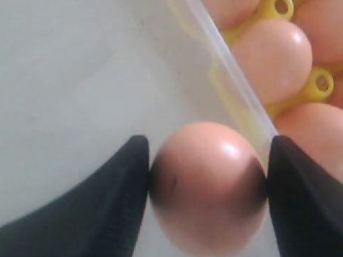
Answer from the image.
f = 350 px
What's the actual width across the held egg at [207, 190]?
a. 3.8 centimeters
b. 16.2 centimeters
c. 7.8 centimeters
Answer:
a.
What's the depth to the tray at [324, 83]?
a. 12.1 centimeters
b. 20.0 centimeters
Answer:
b.
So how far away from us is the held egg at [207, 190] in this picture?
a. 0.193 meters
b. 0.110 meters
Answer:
b.
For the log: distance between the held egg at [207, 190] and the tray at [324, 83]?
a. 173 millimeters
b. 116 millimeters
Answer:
b.
